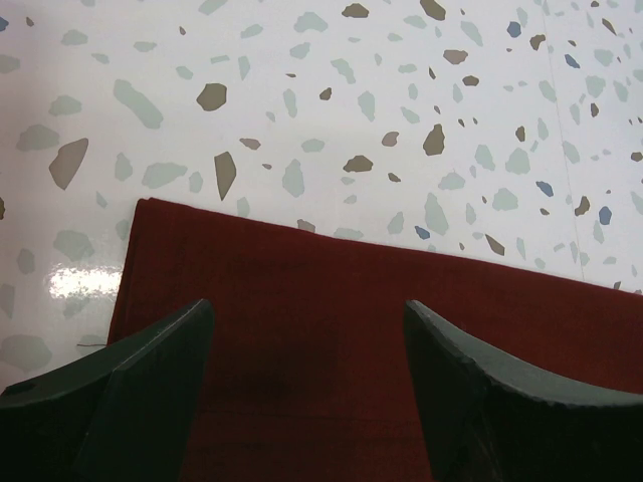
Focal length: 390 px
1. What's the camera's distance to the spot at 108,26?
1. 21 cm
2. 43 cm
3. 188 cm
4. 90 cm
1.
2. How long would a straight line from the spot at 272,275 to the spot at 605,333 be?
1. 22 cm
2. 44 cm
1.
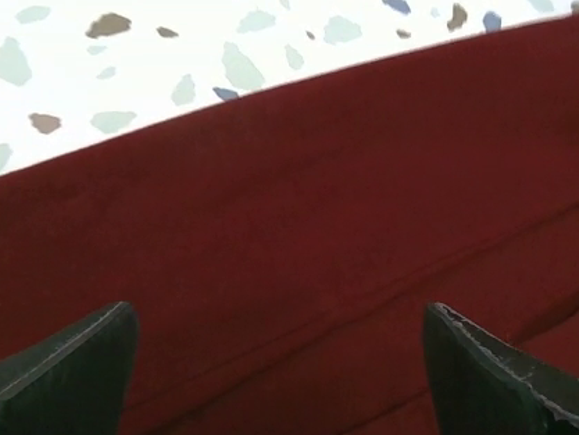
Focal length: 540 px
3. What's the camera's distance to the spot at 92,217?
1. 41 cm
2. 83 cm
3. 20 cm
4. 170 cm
3.
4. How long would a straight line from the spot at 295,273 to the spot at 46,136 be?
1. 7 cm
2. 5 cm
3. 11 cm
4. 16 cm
3.
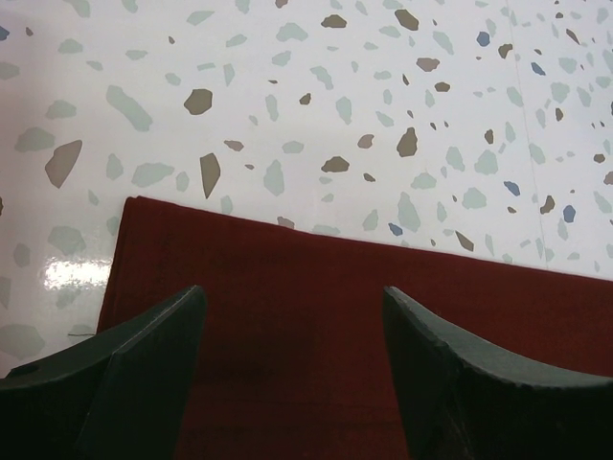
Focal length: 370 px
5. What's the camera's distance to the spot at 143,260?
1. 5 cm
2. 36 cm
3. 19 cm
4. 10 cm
3.
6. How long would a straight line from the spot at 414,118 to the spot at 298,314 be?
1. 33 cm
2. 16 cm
2.
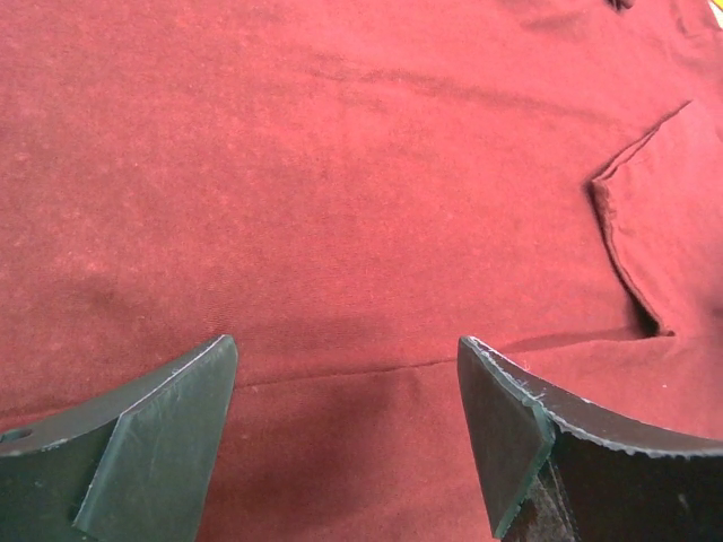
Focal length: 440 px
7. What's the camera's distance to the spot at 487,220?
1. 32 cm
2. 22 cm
2.
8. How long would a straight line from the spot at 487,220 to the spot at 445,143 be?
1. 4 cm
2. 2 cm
1.
